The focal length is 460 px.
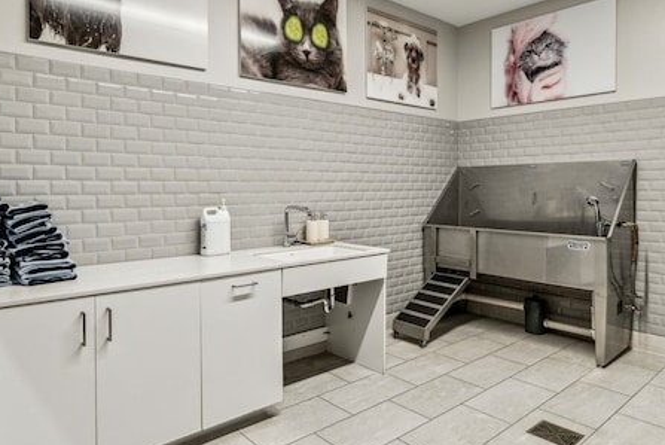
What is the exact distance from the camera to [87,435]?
201 cm

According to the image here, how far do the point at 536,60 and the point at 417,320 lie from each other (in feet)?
9.22

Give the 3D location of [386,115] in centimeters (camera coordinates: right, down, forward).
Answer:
(50, -104, 440)

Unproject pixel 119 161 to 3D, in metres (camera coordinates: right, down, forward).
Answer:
(-1.30, -0.37, 2.63)

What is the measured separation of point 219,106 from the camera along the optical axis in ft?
10.1

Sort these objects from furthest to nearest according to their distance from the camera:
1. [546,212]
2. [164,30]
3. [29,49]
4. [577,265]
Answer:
[546,212], [577,265], [164,30], [29,49]

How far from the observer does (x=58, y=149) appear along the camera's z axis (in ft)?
7.83

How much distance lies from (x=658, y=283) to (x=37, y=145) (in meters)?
4.76

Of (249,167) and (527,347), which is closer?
(249,167)

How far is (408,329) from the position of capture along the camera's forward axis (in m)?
4.30

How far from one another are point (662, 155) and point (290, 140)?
10.1 ft

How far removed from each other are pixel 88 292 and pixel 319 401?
1705 millimetres

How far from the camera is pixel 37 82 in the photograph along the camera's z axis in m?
2.30

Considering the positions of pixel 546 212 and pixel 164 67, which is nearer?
pixel 164 67

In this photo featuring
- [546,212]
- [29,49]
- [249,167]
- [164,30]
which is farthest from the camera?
[546,212]

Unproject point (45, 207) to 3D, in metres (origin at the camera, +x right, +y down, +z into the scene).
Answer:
(-1.46, -0.07, 2.17)

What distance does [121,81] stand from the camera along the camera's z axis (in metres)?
2.61

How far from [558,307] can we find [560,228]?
2.47ft

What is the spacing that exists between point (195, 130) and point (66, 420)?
6.01 ft

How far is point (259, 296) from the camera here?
2.65 m

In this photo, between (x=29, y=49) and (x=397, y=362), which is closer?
(x=29, y=49)

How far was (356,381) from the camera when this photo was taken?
133 inches

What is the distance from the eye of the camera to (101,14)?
2.51 metres
